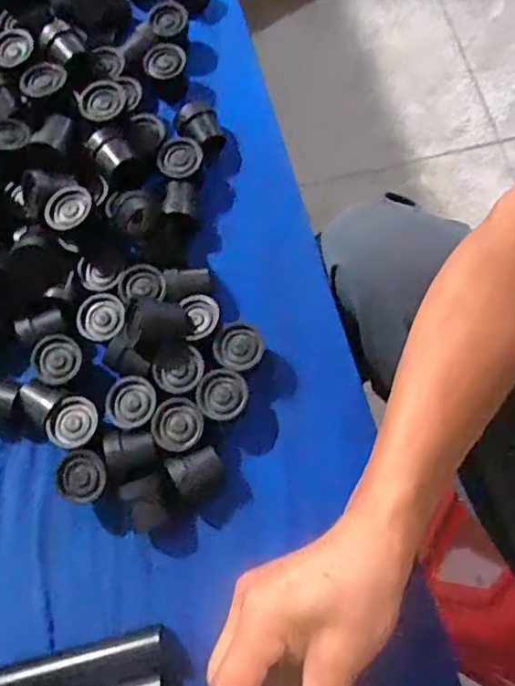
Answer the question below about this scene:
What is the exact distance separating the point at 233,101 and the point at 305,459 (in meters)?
0.30

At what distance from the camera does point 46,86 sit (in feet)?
1.41

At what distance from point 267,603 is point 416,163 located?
3.734 ft

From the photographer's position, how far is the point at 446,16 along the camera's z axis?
1240 millimetres

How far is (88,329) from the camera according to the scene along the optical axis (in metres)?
0.41

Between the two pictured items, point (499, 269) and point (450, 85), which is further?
point (450, 85)

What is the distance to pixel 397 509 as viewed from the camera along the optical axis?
0.33 metres

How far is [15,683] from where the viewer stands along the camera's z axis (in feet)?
1.16

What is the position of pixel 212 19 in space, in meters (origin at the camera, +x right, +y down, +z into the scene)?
(-0.041, -0.291, 0.519)

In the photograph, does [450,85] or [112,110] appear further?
[450,85]

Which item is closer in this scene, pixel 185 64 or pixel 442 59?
pixel 185 64

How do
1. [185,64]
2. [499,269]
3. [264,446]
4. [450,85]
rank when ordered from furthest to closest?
[450,85] → [185,64] → [264,446] → [499,269]

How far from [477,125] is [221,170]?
3.246ft

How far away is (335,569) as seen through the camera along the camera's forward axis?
309 mm

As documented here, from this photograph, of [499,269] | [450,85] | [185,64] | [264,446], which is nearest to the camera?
[499,269]

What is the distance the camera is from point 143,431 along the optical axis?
0.39 m

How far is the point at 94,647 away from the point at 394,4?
1363 millimetres

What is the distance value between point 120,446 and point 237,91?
30.9 cm

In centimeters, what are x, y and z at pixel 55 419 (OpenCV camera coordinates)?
(-13.9, 5.3, 39.0)

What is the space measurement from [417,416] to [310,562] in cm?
10.4

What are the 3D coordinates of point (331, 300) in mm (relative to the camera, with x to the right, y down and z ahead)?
(56, -32, 439)

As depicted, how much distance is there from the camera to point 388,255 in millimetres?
428

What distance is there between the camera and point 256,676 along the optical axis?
289 millimetres
